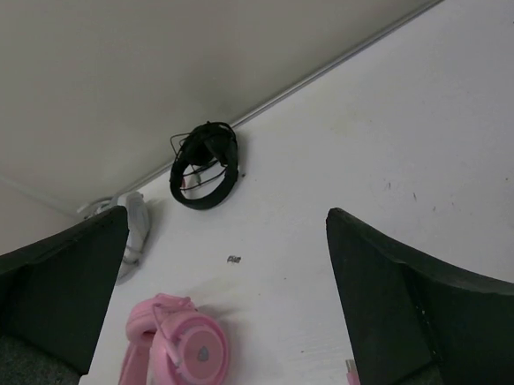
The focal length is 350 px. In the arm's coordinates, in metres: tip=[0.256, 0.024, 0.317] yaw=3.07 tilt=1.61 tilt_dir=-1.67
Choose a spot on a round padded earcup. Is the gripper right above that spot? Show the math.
Round padded earcup: pixel (199, 338)
Spot straight below the gripper: (440, 362)
Offset right in the picture ≈ -0.250 m
Offset up in the picture ≈ 0.052 m
Picture right, in the arm's axes = (cos(yaw), sin(yaw)) = (cos(3.07), sin(3.07)) = (-0.997, 0.072)
Picture up, in the arm's axes = (-sin(yaw), cos(yaw)) = (-0.072, -0.997)
Move = offset right * picture right + offset up * picture up = -0.250 * (-0.997, 0.072) + 0.052 * (-0.072, -0.997) = (0.246, -0.070) m
Target = tip + move = (0.256, 0.024) + (0.246, -0.070) = (0.502, -0.046) m
Distance to move = sqrt(0.246^2 + (-0.070)^2) = 0.256 m
Lined up (within 0.02 m)? 0.256 >= 0.02, so no
